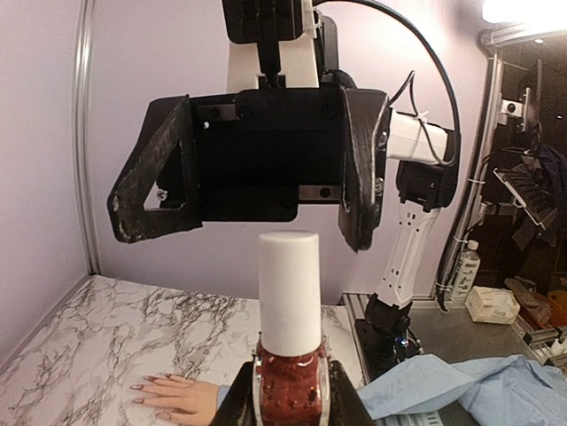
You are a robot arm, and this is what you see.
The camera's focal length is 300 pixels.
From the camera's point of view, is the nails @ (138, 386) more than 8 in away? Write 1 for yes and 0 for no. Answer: 1
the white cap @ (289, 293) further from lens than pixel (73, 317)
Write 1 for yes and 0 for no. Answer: 0
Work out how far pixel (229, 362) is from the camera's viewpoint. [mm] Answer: 525 mm
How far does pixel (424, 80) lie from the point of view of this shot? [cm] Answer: 59.5 cm
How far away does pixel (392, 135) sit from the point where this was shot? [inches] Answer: 12.2 in
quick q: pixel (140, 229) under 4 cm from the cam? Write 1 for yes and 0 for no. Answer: 0
